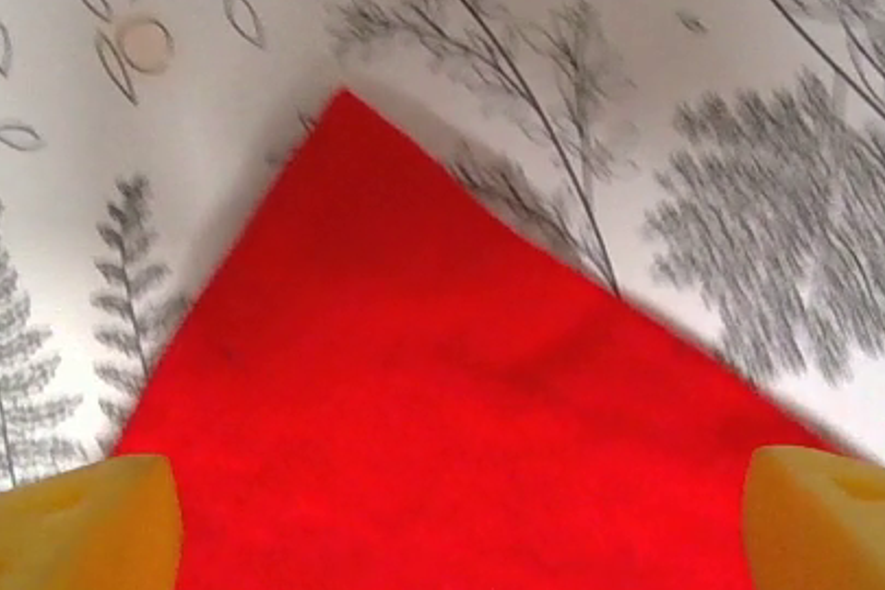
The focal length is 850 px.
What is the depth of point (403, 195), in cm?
12.4
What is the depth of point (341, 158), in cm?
12.3
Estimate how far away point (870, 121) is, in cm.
13.6
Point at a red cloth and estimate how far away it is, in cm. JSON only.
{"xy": [459, 473], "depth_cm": 12.9}
